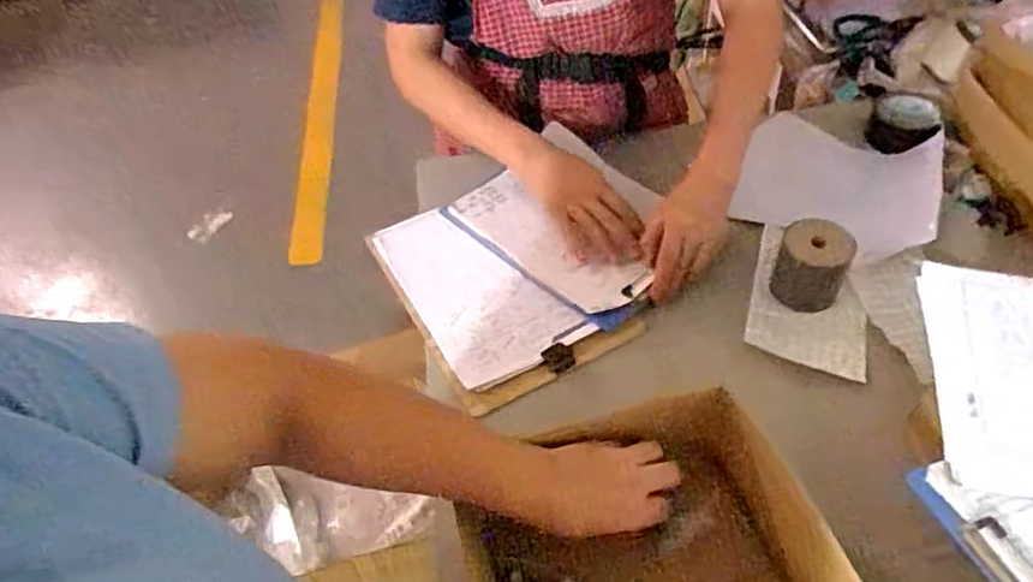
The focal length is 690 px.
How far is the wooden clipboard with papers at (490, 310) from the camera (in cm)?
85.4
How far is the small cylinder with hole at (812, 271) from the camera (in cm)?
77.5
